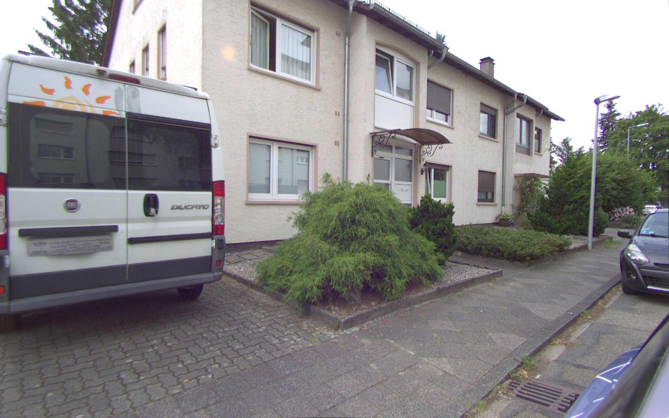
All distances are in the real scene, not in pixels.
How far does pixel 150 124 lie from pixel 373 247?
2.84 meters

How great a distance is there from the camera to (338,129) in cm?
908

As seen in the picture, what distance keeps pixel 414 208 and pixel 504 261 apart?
285 centimetres

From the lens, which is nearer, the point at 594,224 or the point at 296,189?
the point at 296,189

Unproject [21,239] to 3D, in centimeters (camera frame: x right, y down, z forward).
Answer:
(-255, 27, 286)

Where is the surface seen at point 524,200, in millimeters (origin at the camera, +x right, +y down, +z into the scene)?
(8673, -174, 15383)

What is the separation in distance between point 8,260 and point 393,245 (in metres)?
3.73

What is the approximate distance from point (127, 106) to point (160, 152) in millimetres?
501

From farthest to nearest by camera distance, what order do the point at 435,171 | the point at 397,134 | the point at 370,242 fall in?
1. the point at 435,171
2. the point at 397,134
3. the point at 370,242

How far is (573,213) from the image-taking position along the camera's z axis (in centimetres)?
1185

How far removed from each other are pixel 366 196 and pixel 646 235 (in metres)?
5.13

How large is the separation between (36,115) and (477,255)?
8.22 m

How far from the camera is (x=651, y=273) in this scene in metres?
5.37

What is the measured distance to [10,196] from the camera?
2.79 m

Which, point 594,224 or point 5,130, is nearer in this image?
point 5,130

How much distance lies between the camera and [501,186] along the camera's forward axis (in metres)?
15.9

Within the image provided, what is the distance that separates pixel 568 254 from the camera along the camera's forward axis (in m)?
9.24

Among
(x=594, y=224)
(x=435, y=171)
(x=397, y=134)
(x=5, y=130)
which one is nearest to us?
(x=5, y=130)

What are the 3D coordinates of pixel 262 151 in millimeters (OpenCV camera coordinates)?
(-1522, -1175, 7845)

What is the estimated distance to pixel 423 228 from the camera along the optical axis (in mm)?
6142

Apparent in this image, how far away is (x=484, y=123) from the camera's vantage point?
50.3 feet

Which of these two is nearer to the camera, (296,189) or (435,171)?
(296,189)

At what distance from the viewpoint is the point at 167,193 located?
358cm
